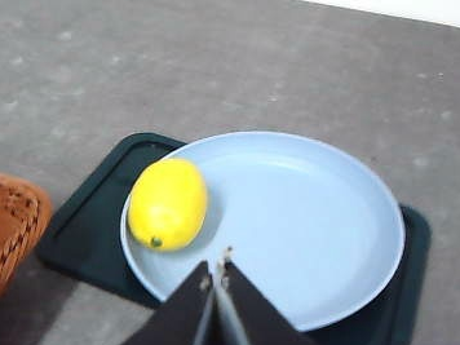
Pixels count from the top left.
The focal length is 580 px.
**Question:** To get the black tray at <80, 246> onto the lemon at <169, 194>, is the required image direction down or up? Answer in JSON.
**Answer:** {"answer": "up"}

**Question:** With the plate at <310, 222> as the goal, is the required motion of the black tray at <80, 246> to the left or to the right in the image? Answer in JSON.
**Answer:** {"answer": "right"}

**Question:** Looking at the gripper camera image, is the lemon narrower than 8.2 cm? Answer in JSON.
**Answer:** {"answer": true}

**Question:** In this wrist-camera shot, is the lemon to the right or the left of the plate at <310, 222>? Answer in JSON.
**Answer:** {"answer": "left"}

